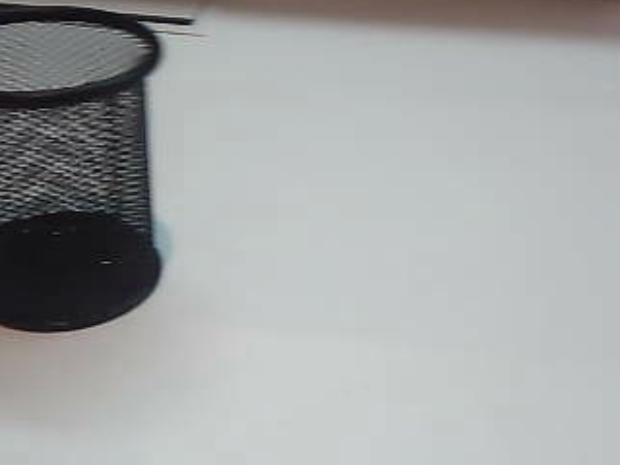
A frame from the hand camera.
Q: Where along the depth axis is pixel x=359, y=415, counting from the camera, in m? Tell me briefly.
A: It's about 0.307 meters away.
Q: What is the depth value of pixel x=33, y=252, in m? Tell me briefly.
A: It's roughly 0.326 meters from the lens.
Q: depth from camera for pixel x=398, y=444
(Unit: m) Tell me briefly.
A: Looks like 0.296 meters.
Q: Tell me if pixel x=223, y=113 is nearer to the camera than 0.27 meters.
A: no
